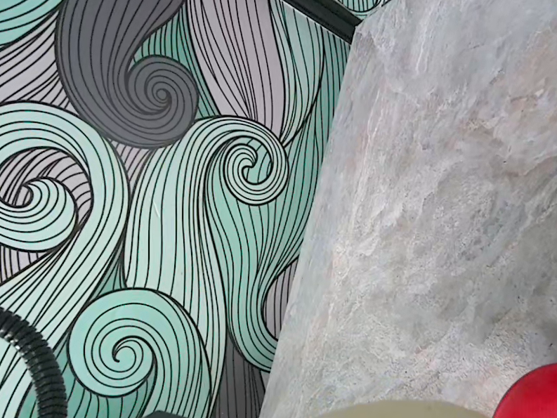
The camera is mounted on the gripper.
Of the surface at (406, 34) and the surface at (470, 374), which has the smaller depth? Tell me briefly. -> The surface at (470, 374) is nearer the lens.
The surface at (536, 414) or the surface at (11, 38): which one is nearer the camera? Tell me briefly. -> The surface at (536, 414) is closer to the camera.
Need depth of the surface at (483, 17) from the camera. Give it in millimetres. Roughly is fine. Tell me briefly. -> Roughly 485 mm.
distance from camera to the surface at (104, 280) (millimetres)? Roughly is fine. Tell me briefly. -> 666 mm.
